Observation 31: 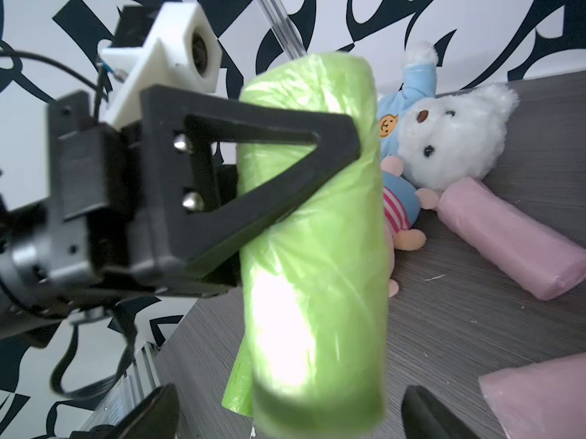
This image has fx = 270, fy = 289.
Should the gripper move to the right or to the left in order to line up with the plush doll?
right

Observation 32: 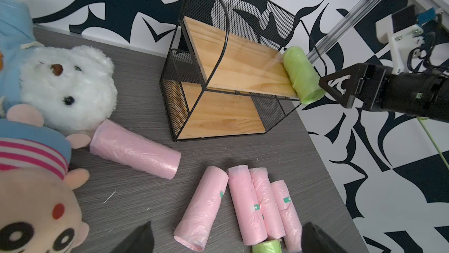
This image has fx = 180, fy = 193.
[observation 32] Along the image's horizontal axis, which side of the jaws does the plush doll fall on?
left

